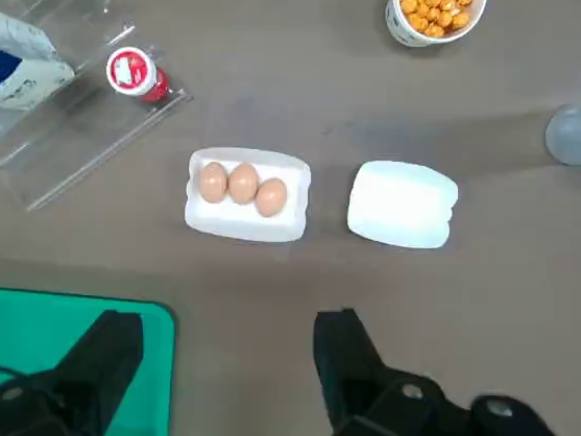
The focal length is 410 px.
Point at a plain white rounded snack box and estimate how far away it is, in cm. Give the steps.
Position in the image: (404, 204)
Edge pixels: (350, 194), (452, 214)
Size in pixels = sqrt((452 - 350)**2 + (214 - 194)**2) = 104 px
True size ~ 15.2 cm
Depth = focal length * true size / size in pixels = 410 * 15.2 / 104 = 59.9 cm
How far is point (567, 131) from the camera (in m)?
0.560
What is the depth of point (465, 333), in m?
0.618
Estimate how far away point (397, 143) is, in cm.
59.2
